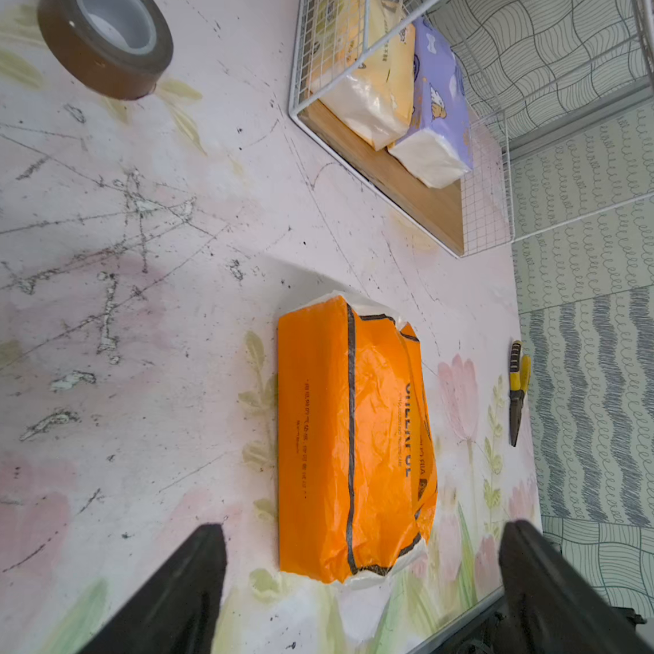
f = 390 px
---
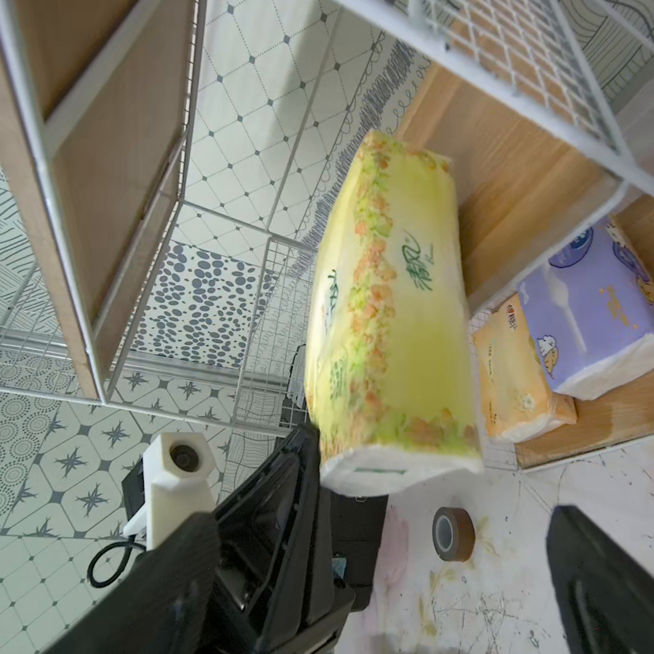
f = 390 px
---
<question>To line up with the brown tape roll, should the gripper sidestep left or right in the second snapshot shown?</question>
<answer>Right.</answer>
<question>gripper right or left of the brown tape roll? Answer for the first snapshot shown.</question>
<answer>Right.</answer>
